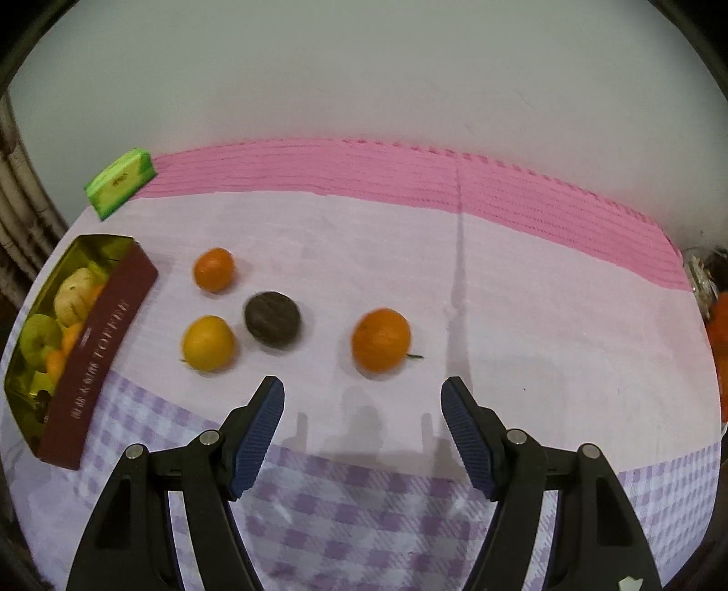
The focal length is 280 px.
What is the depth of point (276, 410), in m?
0.10
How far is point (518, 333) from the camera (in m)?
0.19
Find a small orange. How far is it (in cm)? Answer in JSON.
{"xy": [214, 269], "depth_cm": 19.5}
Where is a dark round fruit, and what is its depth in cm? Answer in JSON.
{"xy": [272, 319], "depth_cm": 17.1}
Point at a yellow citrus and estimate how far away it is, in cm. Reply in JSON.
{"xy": [208, 342], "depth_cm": 15.8}
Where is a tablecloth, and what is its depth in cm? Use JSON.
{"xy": [523, 282], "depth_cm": 21.8}
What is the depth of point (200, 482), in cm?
5.3
